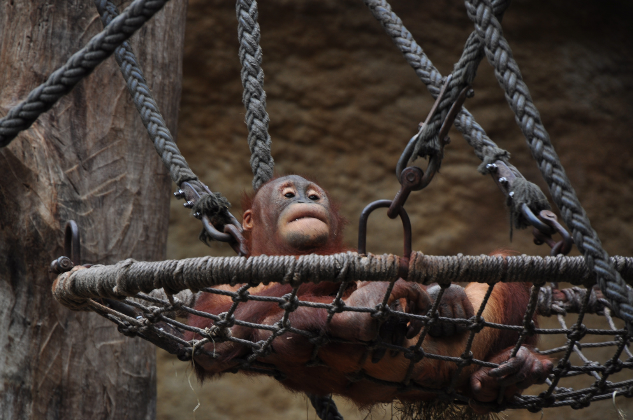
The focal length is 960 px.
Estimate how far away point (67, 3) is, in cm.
208.9
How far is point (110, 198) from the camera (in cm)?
206.5
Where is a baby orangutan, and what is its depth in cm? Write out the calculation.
Pixel: (352, 362)
Endpoints: (203, 294), (545, 377)
Size in pixels = sqrt((545 - 203)^2 + (377 - 294)^2) = 352 px
Physical size ≈ 60.0 cm
Distance from the camera = focal length * physical size / size in pixels = 960 * 60.0 / 352 = 163.6 cm
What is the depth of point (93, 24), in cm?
211.0
